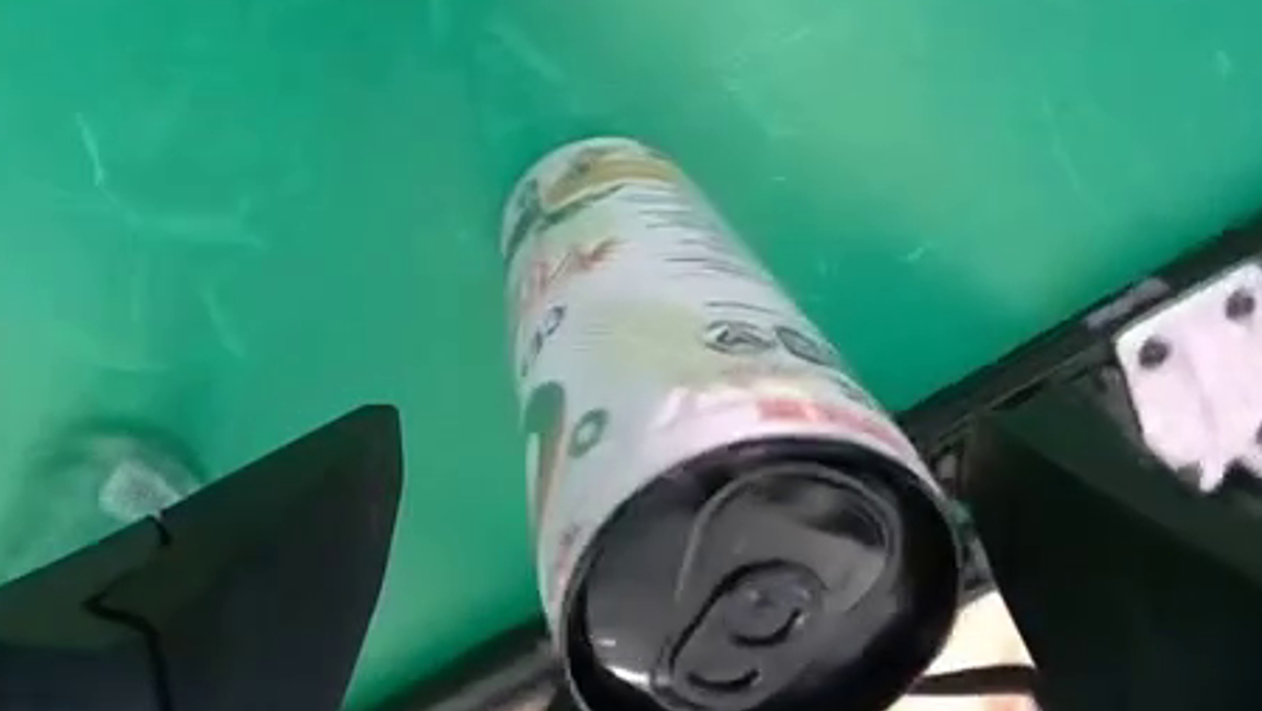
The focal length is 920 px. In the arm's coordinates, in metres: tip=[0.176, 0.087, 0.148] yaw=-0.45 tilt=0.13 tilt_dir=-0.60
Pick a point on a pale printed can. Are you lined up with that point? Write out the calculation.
Pale printed can: at (675, 442)
Going straight down, the gripper lands at: (677, 407)
Offset right in the image ≈ -0.002 m
Offset up in the image ≈ -0.001 m
Image right, in the arm's axes = (cos(yaw), sin(yaw)) = (cos(-0.45), sin(-0.45)) = (0.900, -0.435)
Image up, in the arm's axes = (-sin(yaw), cos(yaw)) = (0.435, 0.900)
Move = offset right · image right + offset up · image up = -0.002 · (0.900, -0.435) + (-0.001) · (0.435, 0.900) = (-0.002, 0.000) m
Target = tip + move = (0.176, 0.087) + (-0.002, 0.000) = (0.174, 0.087) m
Length of the move = √((-0.002)² + 0.000²) = 0.002 m
Lined up (within 0.02 m)? 0.002 < 0.02, so yes
